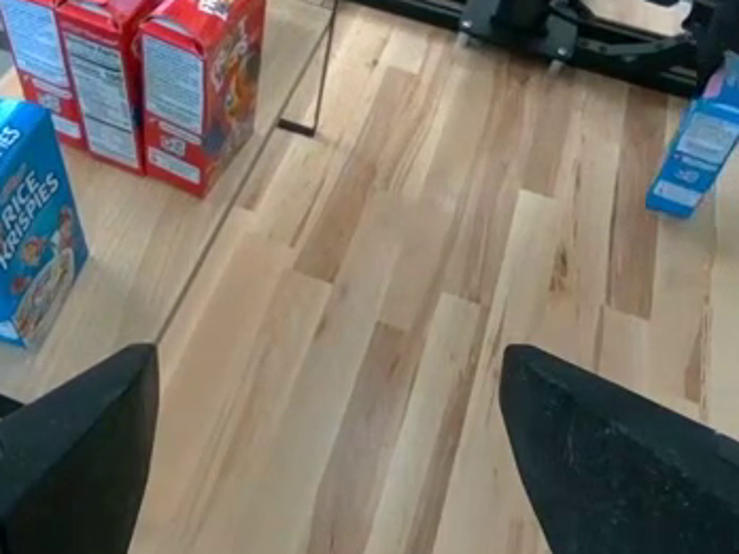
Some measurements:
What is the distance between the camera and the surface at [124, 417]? Somewhere near 84 mm.
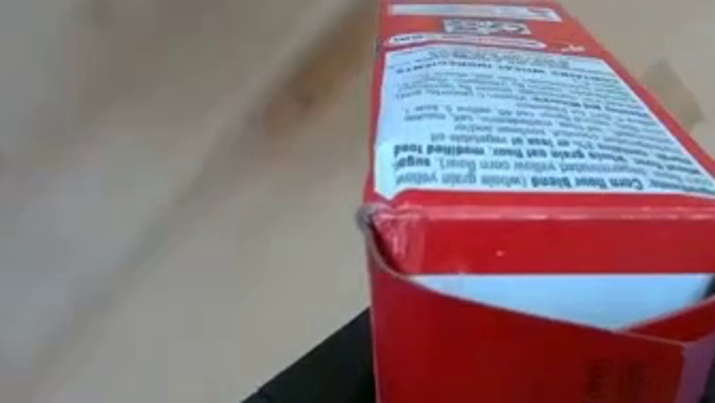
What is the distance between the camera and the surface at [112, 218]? Somewhere near 230 mm.
